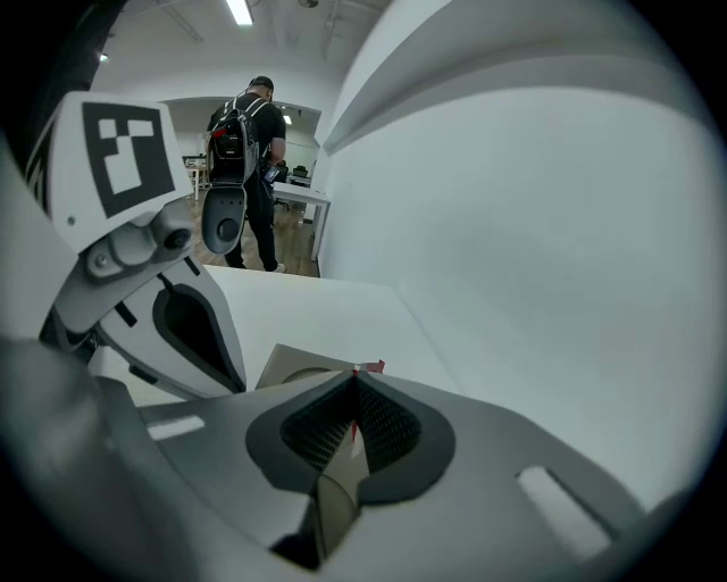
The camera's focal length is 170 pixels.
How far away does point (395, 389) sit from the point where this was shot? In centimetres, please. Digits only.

8.0

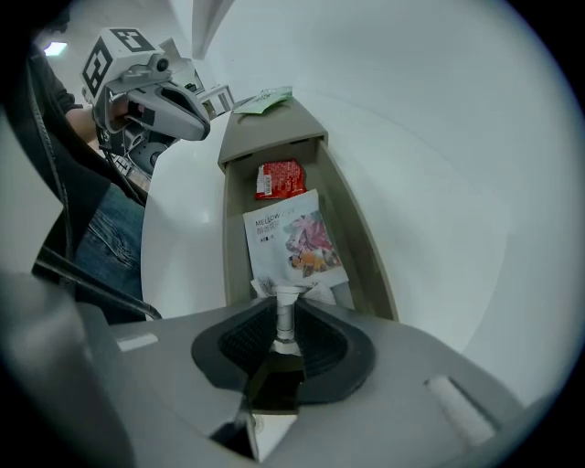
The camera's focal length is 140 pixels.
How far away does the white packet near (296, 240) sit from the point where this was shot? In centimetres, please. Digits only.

12.8

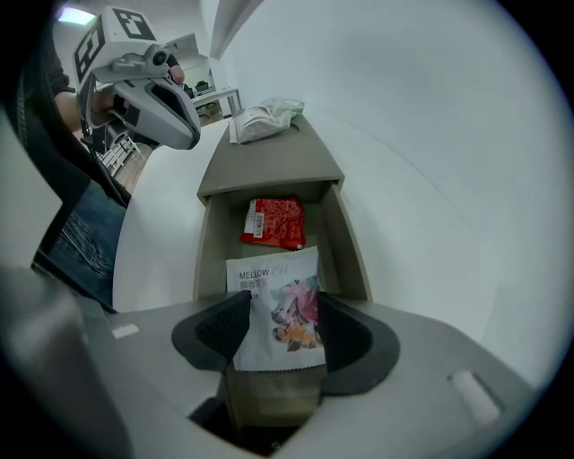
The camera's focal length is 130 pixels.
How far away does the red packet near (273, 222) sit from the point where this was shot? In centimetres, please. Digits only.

13.3

